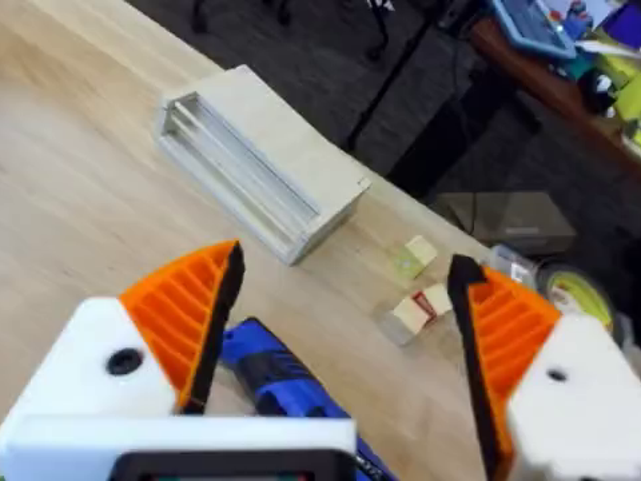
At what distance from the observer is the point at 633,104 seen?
1.241 metres

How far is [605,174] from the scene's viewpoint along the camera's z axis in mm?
2773

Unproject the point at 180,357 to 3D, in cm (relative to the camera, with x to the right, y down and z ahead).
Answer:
(-3.7, 3.1, 13.2)

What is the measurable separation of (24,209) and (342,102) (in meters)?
1.840

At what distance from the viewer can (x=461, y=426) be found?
1.434 ft

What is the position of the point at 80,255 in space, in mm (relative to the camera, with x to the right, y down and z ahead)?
(-186, 12, 386)

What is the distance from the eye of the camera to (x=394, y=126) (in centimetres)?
219.4

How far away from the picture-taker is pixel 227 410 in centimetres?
36.7

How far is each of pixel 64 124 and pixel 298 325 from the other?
275mm

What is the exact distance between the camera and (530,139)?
8.629 feet

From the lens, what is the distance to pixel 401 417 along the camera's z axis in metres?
0.419

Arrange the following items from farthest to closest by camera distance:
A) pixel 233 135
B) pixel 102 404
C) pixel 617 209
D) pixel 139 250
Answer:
pixel 617 209 → pixel 233 135 → pixel 139 250 → pixel 102 404

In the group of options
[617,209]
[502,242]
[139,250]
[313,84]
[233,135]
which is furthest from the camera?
[617,209]

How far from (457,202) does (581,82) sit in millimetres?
662

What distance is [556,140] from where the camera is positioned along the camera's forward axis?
2.744 m

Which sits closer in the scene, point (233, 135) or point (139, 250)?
point (139, 250)

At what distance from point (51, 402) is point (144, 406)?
0.067 ft

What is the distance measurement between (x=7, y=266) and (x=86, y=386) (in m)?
0.301

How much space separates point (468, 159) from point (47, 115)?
6.818 ft

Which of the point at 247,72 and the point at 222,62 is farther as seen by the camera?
the point at 222,62

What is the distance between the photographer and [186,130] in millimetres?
466

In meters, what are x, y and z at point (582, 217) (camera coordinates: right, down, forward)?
(1.319, -0.118, 2.414)
